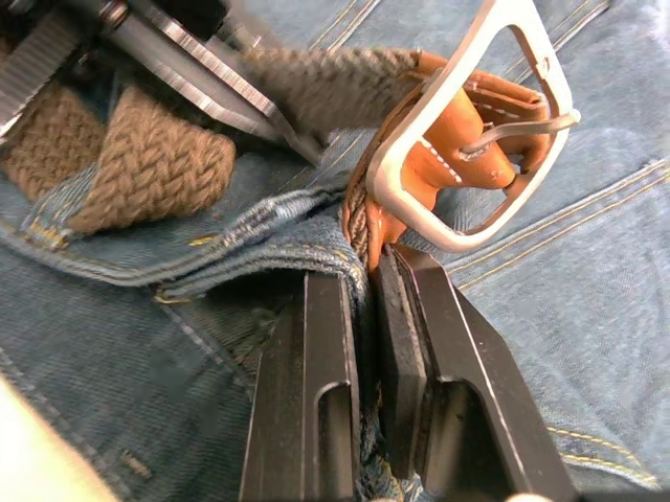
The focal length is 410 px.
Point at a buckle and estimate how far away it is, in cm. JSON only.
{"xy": [496, 15], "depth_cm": 8.4}
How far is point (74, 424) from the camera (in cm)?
9.3
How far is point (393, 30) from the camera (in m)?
0.193
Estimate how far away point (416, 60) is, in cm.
9.6
